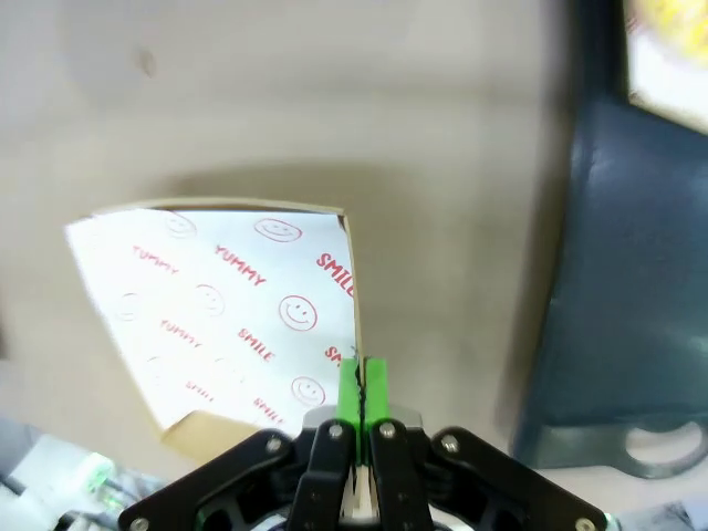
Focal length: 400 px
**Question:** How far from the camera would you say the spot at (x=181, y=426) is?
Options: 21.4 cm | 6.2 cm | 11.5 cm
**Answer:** 21.4 cm

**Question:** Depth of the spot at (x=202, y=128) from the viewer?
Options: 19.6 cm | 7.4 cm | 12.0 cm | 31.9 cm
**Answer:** 19.6 cm

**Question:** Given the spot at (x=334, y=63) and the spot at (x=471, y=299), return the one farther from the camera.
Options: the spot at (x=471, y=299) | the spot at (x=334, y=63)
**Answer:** the spot at (x=471, y=299)

